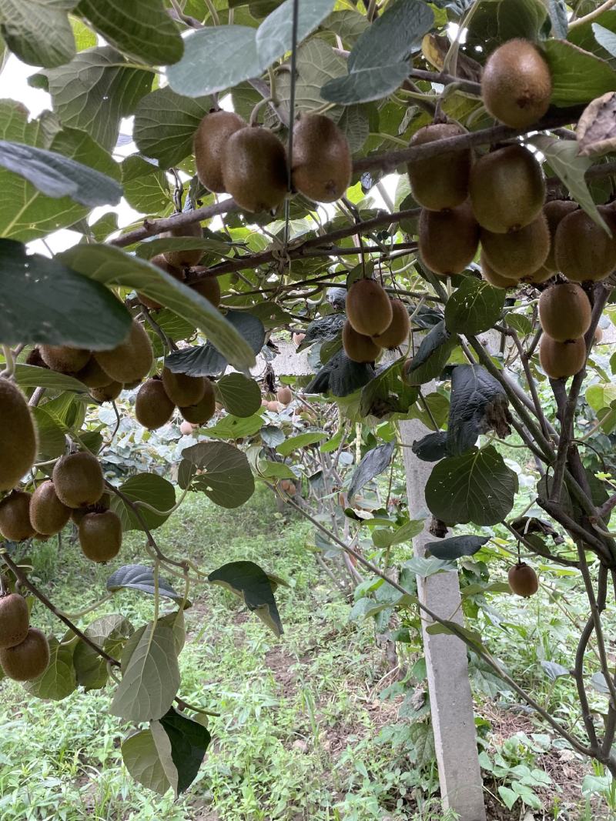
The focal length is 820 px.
what length is the kiwi fruit cluster at (267, 160)
112 mm.
Check whether the kiwifruit at (507, 188) measures more than 100 mm from side to side. (Y/N)
N.
gripper aperture needed for the brown fuzzy kiwi at (320, 159)?
40 mm.
Which lies at a shorter distance from the camera: the green leaf at (162, 294) or the kiwi fruit cluster at (267, 160)?
The green leaf.
Estimate the camera's range to the kiwifruit at (507, 188).
580 mm.
